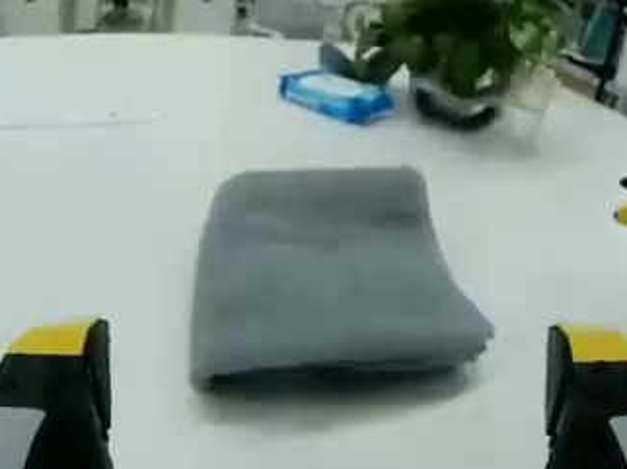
Input: what is distance of the point at (505,281) to the camera
Output: 34.4 cm
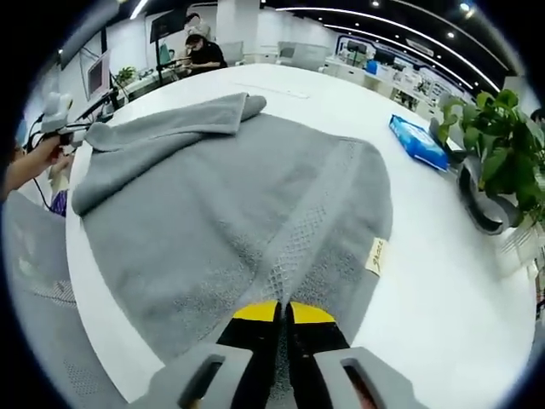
Input: what is distance of the point at (206,259) to the camera
Output: 12.4 cm
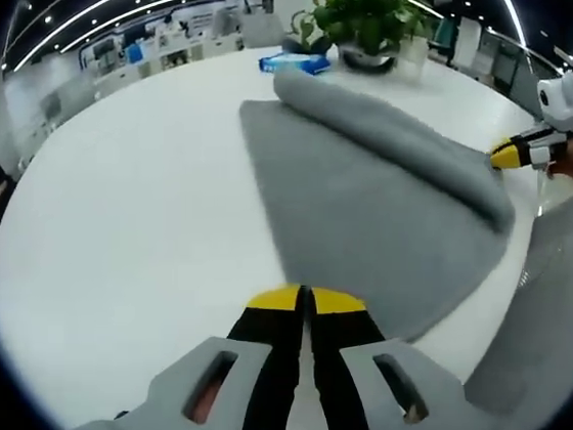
Input: what is distance of the point at (332,65) to the camera
Output: 53.5 cm
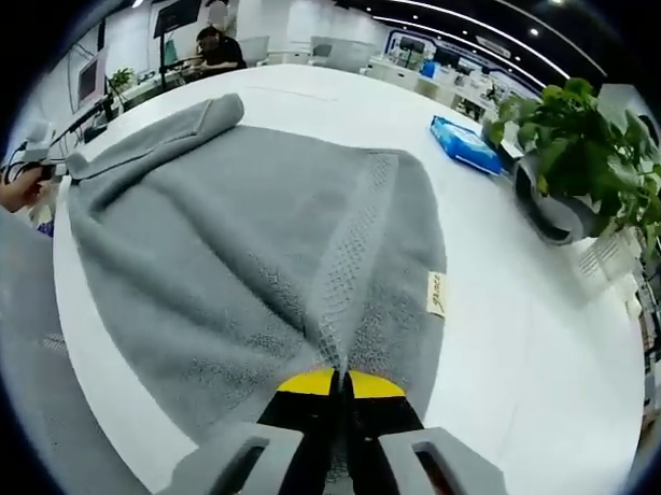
Input: what is distance of the point at (374,251) to the camera
Output: 15.5 cm
